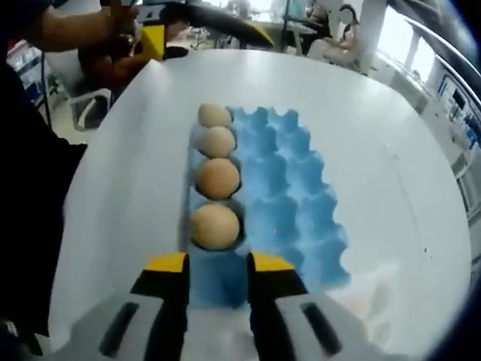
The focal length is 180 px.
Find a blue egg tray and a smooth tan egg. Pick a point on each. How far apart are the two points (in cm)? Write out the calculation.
Blue egg tray: at (282, 202), depth ≈ 15.4 cm
Smooth tan egg: at (217, 143), depth ≈ 17.6 cm
Offset in the image plane ≈ 8.3 cm
Depth offset = 17.6 − 15.4 = 2.2 cm
Straight-line distance = √(offset in the image plane² + depth offset²) = √(8.3² + 2.2²) = 8.6 cm
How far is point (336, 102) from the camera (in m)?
0.323
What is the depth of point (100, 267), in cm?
14.1
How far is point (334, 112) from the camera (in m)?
0.298
